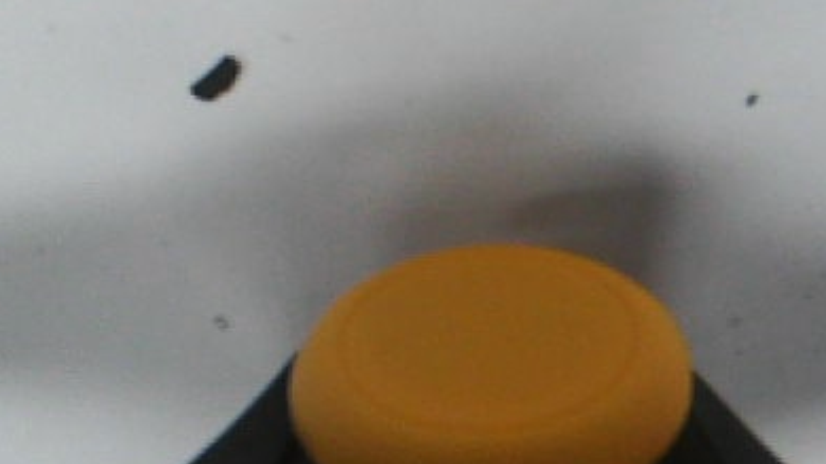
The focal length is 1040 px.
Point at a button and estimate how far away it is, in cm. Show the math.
Location: (490, 386)
Opposite edges: (291, 389), (691, 389)
Apparent size = 691 - 291 = 400 px
True size ~ 3.8 cm
Depth = focal length * true size / apparent size = 1040 * 3.8 / 400 = 9.9 cm
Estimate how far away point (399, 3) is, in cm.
10.8
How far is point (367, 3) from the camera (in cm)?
10.8
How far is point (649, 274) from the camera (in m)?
0.125
